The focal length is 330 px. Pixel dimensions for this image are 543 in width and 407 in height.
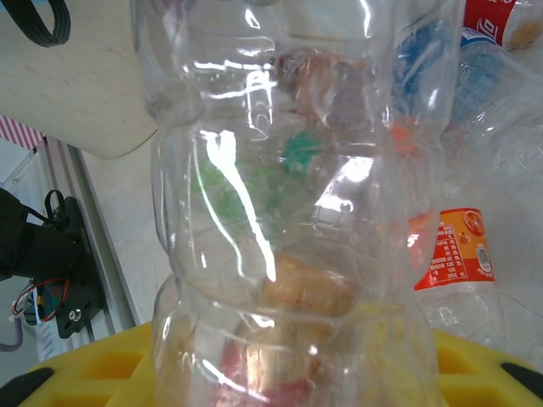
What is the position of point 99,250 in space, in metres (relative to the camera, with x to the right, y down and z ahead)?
(-0.208, 0.057, 0.411)

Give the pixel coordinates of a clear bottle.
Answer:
(297,195)

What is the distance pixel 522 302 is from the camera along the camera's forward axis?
0.197 meters

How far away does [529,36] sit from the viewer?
22.8 cm

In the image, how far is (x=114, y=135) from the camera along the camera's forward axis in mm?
424

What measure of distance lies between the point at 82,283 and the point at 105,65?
0.249m

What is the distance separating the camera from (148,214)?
1.284 feet

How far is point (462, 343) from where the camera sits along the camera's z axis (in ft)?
0.230

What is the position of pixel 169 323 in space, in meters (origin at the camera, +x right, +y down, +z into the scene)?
(-0.024, 0.029, 0.082)

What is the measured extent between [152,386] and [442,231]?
169 millimetres

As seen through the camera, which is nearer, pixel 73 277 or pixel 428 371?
pixel 428 371

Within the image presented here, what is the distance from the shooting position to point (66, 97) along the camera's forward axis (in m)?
0.363

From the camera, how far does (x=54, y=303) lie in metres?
0.401

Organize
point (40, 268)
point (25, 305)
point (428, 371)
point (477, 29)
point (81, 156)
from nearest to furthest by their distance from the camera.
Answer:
point (428, 371) → point (477, 29) → point (40, 268) → point (25, 305) → point (81, 156)

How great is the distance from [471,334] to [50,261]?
16.47 inches

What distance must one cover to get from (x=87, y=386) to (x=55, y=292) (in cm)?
42.2

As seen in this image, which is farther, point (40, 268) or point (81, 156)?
point (81, 156)

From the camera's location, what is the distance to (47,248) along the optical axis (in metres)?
0.380
